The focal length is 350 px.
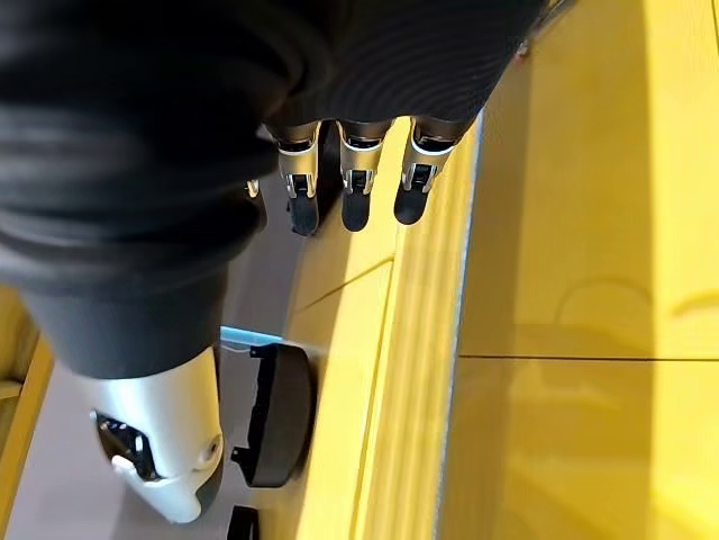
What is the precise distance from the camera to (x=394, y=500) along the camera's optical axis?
0.585ft

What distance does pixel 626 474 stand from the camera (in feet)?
0.842

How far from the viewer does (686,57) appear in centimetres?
28.6

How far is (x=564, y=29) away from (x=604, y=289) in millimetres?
364

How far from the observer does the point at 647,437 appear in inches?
9.83

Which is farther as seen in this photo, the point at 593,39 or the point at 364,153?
the point at 593,39

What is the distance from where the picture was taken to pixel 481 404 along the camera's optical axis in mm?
423

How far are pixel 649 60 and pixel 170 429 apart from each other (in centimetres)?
46.8

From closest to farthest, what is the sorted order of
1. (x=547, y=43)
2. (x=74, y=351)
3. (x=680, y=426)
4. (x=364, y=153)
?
(x=74, y=351) → (x=364, y=153) → (x=680, y=426) → (x=547, y=43)

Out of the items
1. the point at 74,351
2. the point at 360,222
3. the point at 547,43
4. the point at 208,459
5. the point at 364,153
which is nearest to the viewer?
the point at 74,351

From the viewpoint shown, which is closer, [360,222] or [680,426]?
[360,222]

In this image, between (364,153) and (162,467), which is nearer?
(162,467)

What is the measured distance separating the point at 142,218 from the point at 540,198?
0.463 m

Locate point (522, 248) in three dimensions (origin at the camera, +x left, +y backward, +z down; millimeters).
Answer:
(-217, -427, -47)

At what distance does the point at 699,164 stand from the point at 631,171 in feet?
0.189

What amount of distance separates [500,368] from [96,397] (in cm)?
41.6

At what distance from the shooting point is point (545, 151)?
1.424 ft

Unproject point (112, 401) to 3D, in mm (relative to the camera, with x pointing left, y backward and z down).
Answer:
(44, -68, 22)

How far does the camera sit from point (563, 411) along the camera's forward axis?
0.322 m

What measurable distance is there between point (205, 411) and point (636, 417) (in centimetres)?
31.3

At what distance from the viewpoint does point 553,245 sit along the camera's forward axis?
384mm

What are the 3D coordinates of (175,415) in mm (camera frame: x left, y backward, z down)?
(34, -74, 27)

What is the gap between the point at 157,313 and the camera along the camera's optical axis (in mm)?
60
